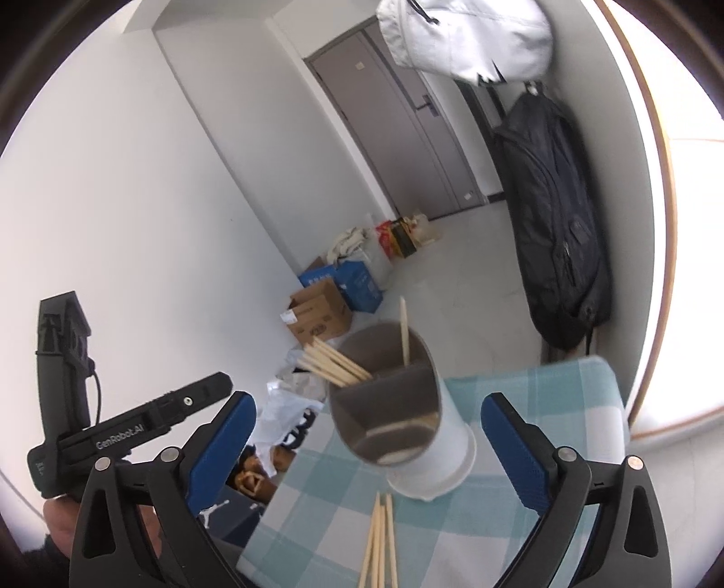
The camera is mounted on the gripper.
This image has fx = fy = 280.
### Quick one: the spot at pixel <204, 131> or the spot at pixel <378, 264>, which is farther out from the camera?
the spot at pixel <378, 264>

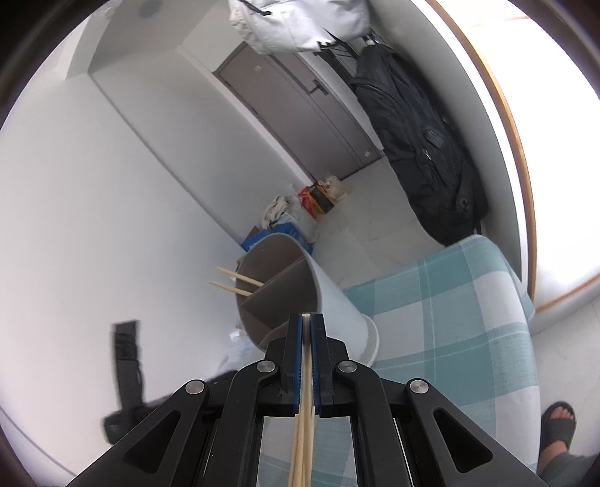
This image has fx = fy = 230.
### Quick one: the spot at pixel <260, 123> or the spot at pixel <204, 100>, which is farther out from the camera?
the spot at pixel <260, 123>

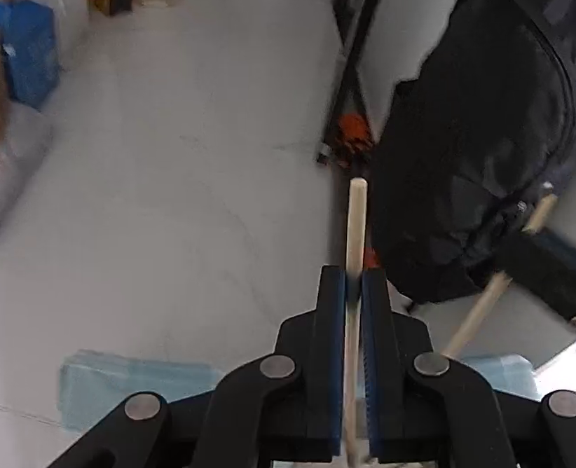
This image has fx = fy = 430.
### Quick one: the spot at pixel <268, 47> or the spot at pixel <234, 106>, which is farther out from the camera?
the spot at pixel <268, 47>

